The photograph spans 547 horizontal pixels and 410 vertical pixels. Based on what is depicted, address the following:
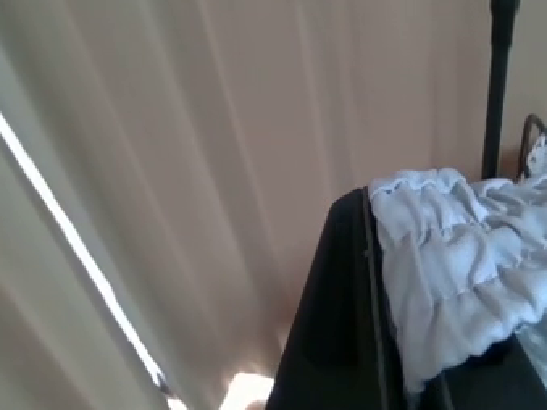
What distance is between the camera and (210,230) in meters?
0.868

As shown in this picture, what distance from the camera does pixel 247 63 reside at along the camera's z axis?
75.9 cm

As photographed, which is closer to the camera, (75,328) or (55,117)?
(55,117)

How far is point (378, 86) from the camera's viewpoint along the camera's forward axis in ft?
2.838

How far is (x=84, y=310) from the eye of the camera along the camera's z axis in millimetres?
837

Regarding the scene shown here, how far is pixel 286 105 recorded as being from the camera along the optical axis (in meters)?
0.805

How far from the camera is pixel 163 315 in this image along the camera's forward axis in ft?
2.985

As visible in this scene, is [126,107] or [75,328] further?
[75,328]

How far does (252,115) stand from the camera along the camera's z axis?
80.5 centimetres

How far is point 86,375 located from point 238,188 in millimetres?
423

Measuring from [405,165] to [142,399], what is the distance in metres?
0.648

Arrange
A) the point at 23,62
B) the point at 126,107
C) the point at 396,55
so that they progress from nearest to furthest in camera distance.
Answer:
the point at 23,62 → the point at 126,107 → the point at 396,55

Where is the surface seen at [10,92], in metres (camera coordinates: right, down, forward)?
(-0.281, -0.121, 0.619)

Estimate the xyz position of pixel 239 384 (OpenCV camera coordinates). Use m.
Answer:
(-0.069, 0.379, 1.118)

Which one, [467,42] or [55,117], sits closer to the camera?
[55,117]

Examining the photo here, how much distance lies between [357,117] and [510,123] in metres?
0.375

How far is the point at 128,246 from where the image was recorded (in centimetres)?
81.4

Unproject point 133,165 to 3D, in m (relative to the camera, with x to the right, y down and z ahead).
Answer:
(-0.193, -0.055, 0.777)

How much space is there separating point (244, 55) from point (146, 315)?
44.1 centimetres

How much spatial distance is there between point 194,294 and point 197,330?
0.269 ft

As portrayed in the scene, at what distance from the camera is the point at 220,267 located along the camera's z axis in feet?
3.017

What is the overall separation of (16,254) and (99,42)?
1.019ft

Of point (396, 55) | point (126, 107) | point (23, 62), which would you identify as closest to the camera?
point (23, 62)
